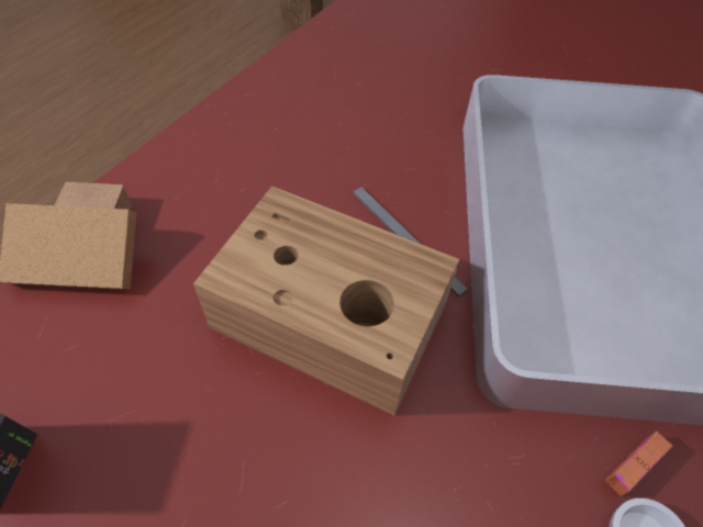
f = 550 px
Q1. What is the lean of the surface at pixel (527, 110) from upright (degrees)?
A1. approximately 0°

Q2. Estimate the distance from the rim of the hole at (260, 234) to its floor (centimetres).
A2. approximately 0.6 centimeters

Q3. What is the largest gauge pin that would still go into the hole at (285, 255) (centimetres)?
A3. approximately 2.0 centimeters

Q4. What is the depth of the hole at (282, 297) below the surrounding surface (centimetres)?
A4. approximately 0.4 centimeters

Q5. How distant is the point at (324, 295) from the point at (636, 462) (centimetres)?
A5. approximately 26.6 centimeters

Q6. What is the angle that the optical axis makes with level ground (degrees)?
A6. approximately 54°

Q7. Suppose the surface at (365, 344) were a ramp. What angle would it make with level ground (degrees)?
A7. approximately 0°

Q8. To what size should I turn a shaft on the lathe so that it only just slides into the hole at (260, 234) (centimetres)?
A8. approximately 1.1 centimeters

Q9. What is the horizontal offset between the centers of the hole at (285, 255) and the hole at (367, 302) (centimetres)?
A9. approximately 8.0 centimeters

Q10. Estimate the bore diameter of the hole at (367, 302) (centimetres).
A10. approximately 4.3 centimeters

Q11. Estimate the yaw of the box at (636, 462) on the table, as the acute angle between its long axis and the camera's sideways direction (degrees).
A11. approximately 37°

